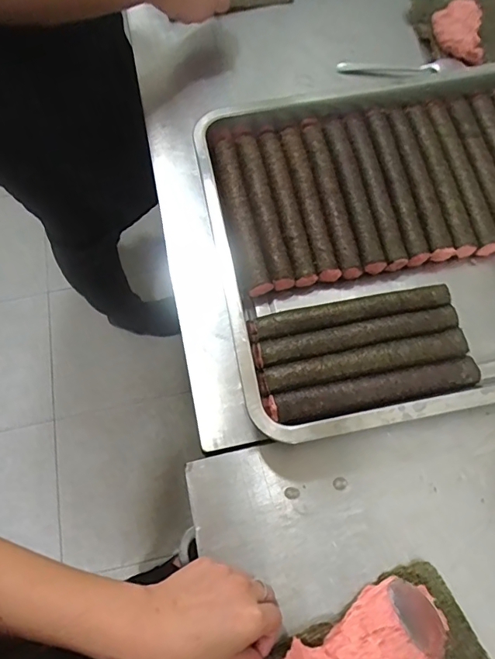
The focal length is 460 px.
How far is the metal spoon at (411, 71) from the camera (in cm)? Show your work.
Edge pixels: (336, 70), (466, 65)
Real size across the line of sight: about 17.0 cm
Size in the image = sqrt((466 - 336)^2 + (70 - 65)^2) = 130 px
Distance from the camera = focal length * real size / size in the image = 460 * 17.0 / 130 = 60.2 cm
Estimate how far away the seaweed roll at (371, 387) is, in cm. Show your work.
Edge pixels: (266, 414), (479, 370)
Real size across the line of sight: about 20.9 cm
Size in the image = sqrt((479 - 266)^2 + (414 - 370)^2) = 217 px
Distance from the camera = focal length * real size / size in the image = 460 * 20.9 / 217 = 44.3 cm
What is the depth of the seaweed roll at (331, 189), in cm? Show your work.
Edge pixels: (308, 119), (354, 278)
Real size across the line of sight: about 18.7 cm
Size in the image = sqrt((354 - 308)^2 + (278 - 119)^2) = 166 px
Distance from the camera = focal length * real size / size in the image = 460 * 18.7 / 166 = 51.8 cm
